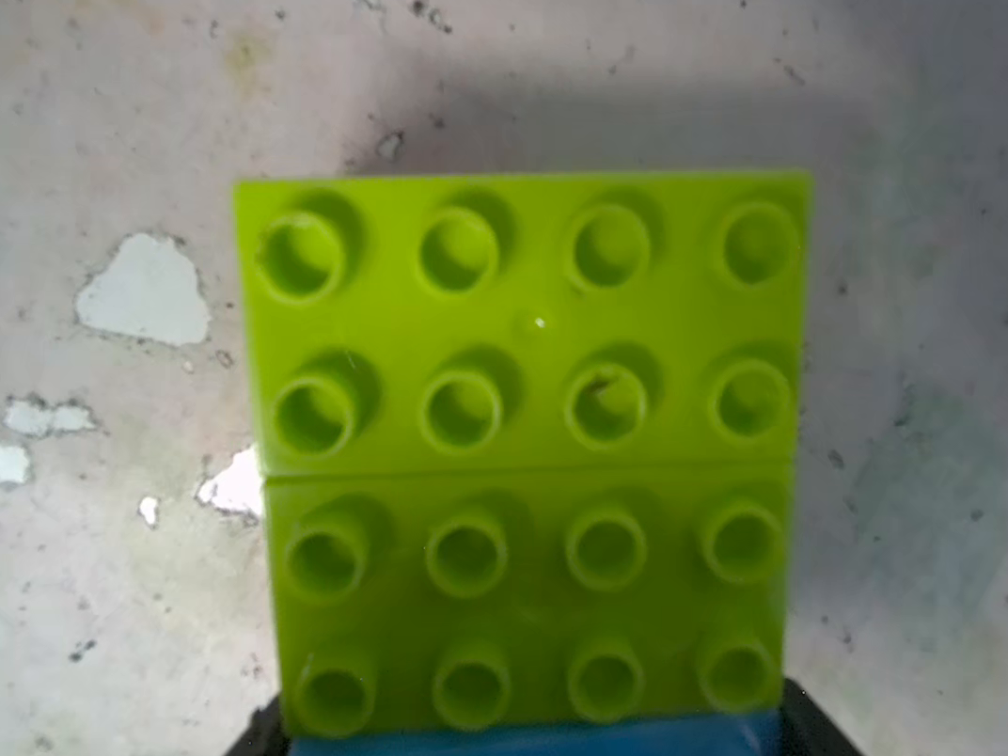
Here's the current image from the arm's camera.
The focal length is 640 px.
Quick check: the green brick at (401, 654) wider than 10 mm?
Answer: Yes
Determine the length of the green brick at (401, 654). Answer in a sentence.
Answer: It's 62 mm long.
